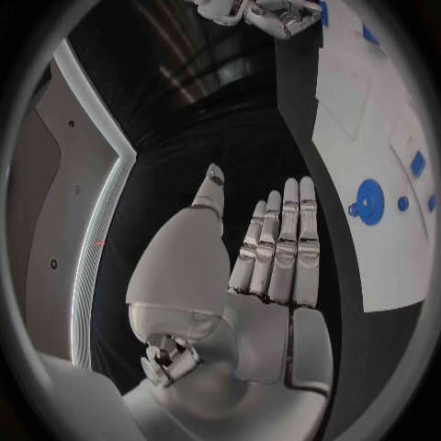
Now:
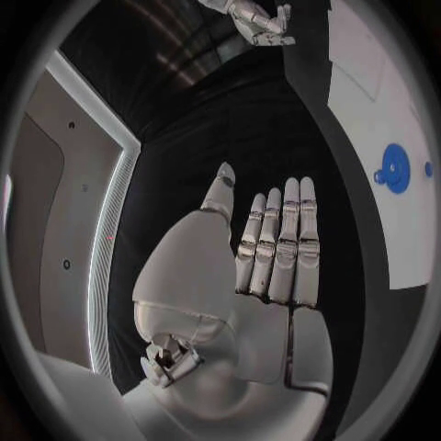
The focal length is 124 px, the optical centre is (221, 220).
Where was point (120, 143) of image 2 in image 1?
[117, 151]
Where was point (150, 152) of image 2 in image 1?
[145, 163]
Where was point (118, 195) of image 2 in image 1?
[110, 201]
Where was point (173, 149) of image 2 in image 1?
[167, 164]
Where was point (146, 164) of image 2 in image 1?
[140, 175]
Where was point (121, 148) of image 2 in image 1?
[117, 155]
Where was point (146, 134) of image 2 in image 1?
[143, 145]
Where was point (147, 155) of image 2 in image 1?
[142, 166]
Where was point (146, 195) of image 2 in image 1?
[138, 206]
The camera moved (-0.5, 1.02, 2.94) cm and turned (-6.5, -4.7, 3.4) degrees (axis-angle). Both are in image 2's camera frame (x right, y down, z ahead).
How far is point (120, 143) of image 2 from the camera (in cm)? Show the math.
Same point in image 1: (117, 151)
Lens distortion: too large to triangulate
Estimated depth ≈ 118.9 cm
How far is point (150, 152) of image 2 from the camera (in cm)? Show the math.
Same point in image 1: (145, 163)
Lens distortion: too large to triangulate
Estimated depth ≈ 126.5 cm
